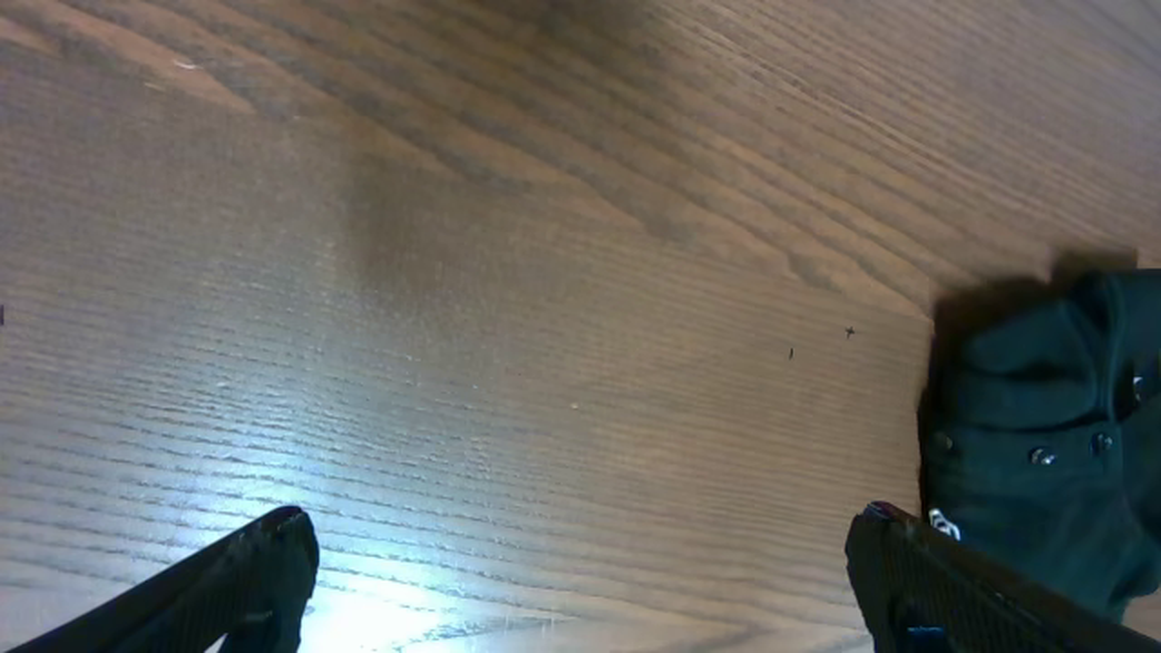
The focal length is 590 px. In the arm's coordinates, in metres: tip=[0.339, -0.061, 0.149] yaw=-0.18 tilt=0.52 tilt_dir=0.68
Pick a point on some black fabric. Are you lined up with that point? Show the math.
Black fabric: pixel (1042, 438)
Going straight down, the gripper lands at: (448, 383)
Error right in the picture ≈ 0.285 m
Error up in the picture ≈ -0.034 m
Picture right, in the arm's axes = (cos(yaw), sin(yaw)) = (cos(-0.18), sin(-0.18)) = (0.984, -0.179)
Picture up, in the arm's axes = (-sin(yaw), cos(yaw)) = (0.179, 0.984)
Move = error right × picture right + error up × picture up = 0.285 × (0.984, -0.179) + (-0.034) × (0.179, 0.984) = (0.274, -0.084) m
Target = tip + move = (0.339, -0.061) + (0.274, -0.084) = (0.613, -0.145) m
Distance to move = √(0.274² + (-0.084)²) = 0.287 m
Lined up (within 0.02 m)? 0.287 ≥ 0.02, so no
